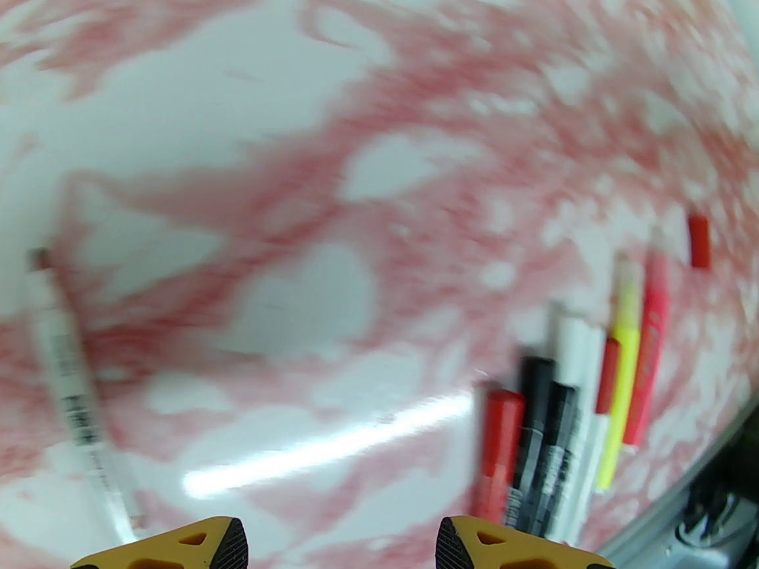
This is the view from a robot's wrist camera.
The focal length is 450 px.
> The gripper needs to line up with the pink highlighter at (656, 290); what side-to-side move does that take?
My estimate is 197 millimetres to the right.
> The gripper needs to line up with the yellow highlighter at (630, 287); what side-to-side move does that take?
My estimate is 167 millimetres to the right.
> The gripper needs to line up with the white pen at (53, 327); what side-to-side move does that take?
My estimate is 94 millimetres to the left.
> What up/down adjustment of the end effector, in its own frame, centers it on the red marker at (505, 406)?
The gripper should go 32 millimetres down.
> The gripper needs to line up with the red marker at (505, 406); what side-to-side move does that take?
My estimate is 79 millimetres to the right.
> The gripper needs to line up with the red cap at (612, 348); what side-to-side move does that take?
My estimate is 149 millimetres to the right.
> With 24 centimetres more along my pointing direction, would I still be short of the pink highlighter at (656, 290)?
no
